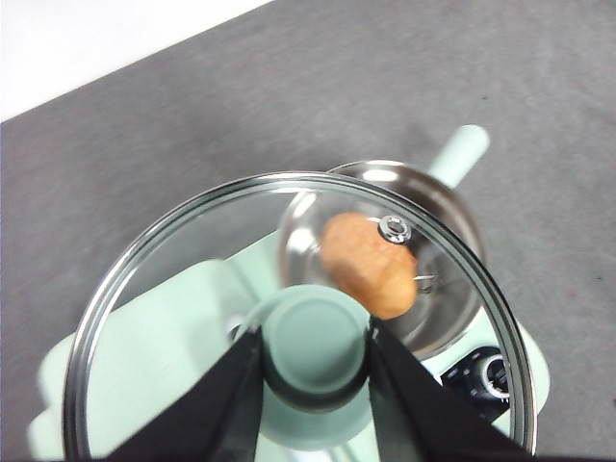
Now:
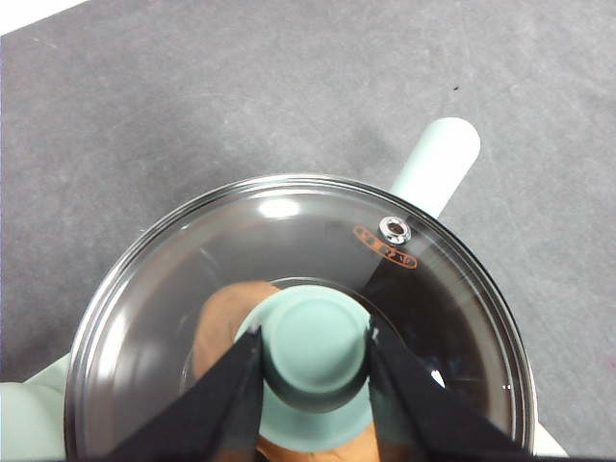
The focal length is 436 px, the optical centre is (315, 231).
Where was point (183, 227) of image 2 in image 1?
moved
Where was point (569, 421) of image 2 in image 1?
[536, 325]
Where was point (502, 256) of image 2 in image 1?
[504, 219]
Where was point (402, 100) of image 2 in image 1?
[444, 105]
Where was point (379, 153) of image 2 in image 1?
[424, 143]
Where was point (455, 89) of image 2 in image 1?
[484, 98]
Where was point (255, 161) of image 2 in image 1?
[337, 144]
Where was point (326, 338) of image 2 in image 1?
moved
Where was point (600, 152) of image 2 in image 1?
[588, 150]
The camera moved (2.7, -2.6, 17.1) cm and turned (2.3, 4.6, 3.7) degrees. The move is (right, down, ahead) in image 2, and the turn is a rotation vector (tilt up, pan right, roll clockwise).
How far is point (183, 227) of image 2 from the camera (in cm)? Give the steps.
Match in image 1: it moved, so can't triangulate
Depth by eye: about 16.8 cm
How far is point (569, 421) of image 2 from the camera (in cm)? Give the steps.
Match in image 1: (536, 325)
Lens distortion: small
Corrected for the turn = (536, 325) rotated by (-2.3, -4.6, -3.7) degrees = (501, 327)
Disparity in y = 327 - 421 = -94 px
Pixels from centre = 327 - 231 = 96 px
Depth = (focal length * move down - pixels from centre * move ahead) / disparity = (436 * (-2.6) - 96 * 17.1) / (-94) = (-1133.6 - 1641.6) / (-94) = -2775.2 / (-94) = 29.5 cm
